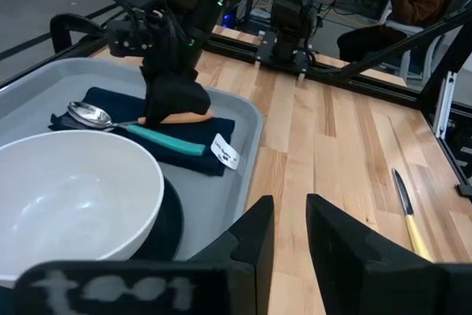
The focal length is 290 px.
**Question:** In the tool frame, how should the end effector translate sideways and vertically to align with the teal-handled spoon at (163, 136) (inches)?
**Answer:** 5.9 inches to the left, 2.0 inches down.

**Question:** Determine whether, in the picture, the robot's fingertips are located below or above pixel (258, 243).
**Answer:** Above.

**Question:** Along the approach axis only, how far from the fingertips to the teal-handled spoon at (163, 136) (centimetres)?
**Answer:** 27.5 centimetres.

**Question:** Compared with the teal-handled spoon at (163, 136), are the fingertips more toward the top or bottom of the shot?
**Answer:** Bottom.

